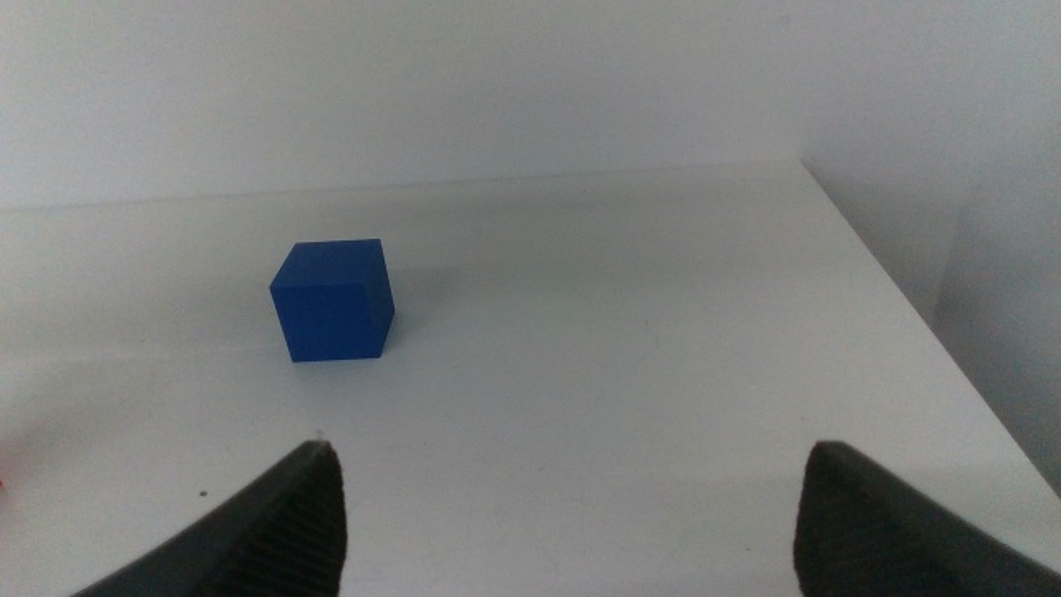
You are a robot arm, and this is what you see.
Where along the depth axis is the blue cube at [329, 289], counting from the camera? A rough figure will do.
16 in
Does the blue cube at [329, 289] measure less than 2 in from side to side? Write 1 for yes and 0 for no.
0
